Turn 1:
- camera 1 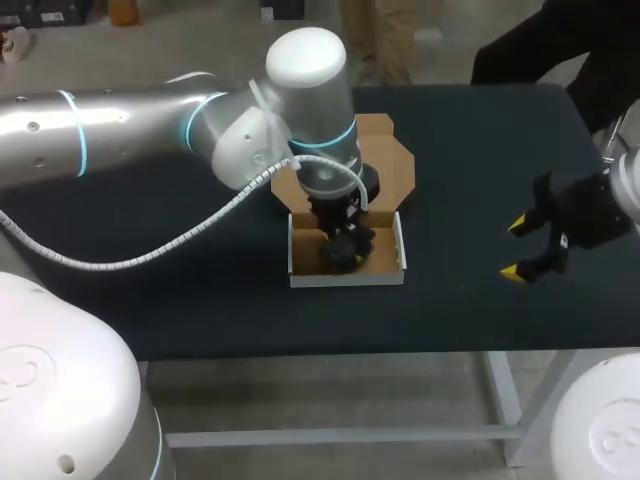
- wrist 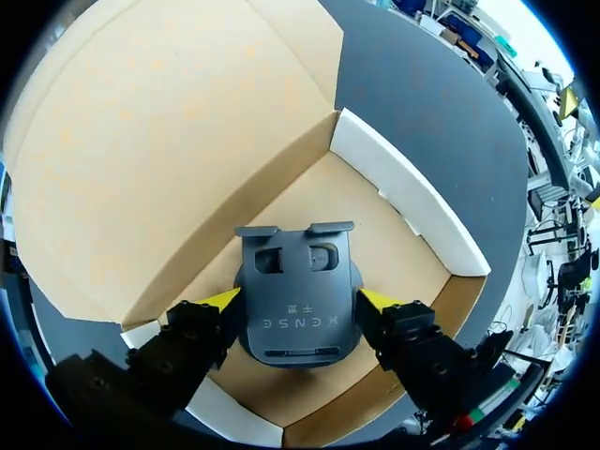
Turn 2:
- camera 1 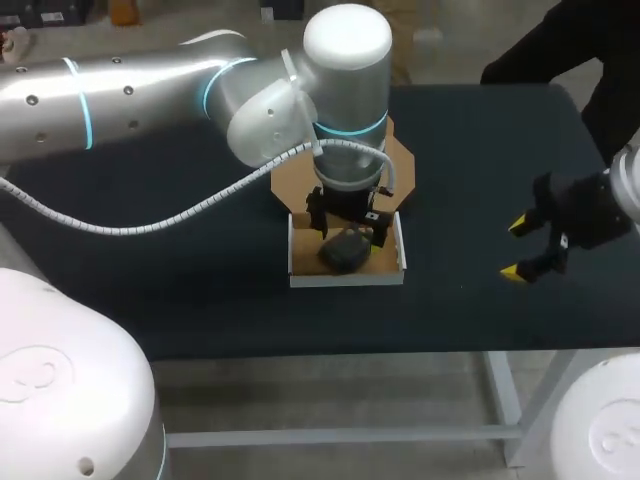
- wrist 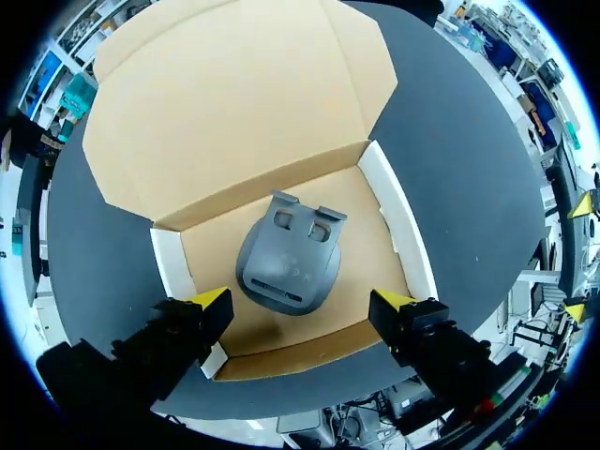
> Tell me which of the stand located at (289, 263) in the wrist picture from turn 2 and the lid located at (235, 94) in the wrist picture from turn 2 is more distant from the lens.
The stand
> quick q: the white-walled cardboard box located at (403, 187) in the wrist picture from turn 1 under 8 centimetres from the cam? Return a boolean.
False
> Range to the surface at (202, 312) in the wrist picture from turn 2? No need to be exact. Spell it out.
Seven centimetres
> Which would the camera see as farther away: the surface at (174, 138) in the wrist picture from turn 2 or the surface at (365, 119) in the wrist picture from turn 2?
The surface at (365, 119) in the wrist picture from turn 2
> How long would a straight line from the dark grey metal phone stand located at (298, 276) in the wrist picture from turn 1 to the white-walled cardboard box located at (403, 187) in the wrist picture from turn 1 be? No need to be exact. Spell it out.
Eight centimetres
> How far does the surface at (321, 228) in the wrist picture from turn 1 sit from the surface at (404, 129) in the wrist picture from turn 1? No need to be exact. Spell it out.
Twelve centimetres
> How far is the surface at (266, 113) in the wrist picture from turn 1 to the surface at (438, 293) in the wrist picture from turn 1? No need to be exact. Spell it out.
Sixteen centimetres
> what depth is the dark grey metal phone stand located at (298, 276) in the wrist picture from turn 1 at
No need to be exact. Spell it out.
Ten centimetres
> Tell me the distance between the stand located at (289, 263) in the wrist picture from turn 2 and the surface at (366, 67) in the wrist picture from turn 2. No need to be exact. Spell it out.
Sixteen centimetres
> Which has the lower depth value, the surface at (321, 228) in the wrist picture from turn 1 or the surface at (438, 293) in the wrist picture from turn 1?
The surface at (321, 228) in the wrist picture from turn 1
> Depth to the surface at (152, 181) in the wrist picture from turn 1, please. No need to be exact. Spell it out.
Seven centimetres
